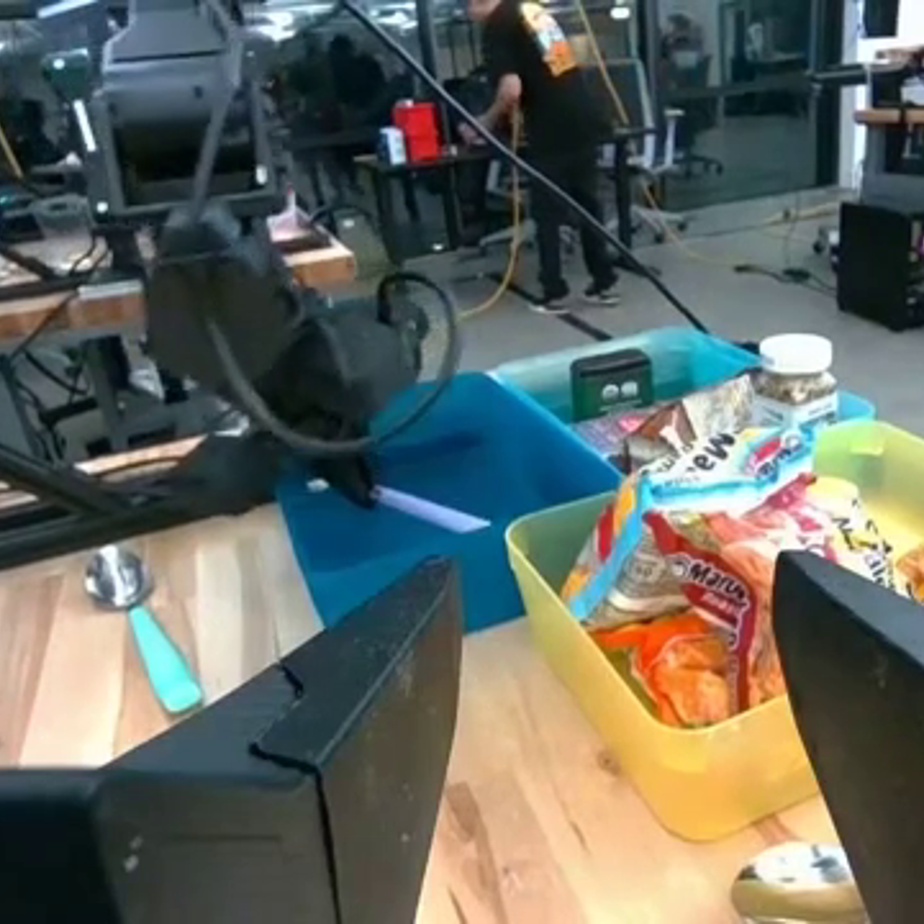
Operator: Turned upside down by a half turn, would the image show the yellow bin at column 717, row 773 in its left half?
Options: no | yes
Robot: yes
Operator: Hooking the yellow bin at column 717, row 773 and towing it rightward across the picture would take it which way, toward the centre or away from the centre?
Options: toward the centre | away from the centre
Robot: away from the centre
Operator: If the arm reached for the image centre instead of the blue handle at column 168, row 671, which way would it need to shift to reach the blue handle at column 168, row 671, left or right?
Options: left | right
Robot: left
